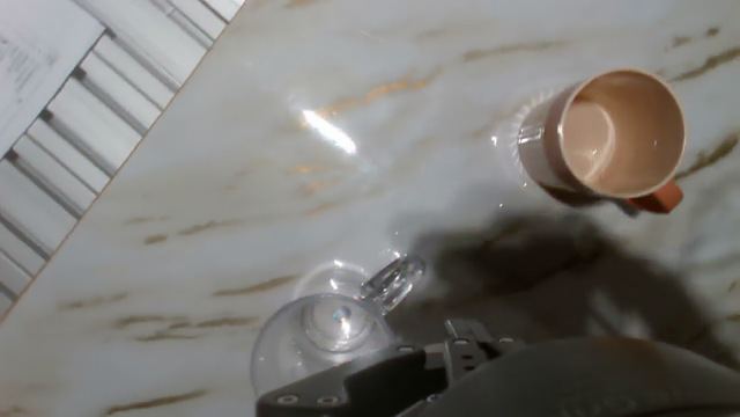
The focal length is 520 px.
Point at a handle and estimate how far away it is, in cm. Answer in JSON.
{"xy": [659, 202], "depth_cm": 36.2}
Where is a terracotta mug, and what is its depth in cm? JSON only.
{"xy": [602, 137], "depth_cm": 43.1}
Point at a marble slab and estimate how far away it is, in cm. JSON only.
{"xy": [325, 154], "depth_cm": 43.8}
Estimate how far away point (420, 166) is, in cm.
44.0
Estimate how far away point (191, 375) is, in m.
0.449
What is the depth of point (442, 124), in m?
0.438
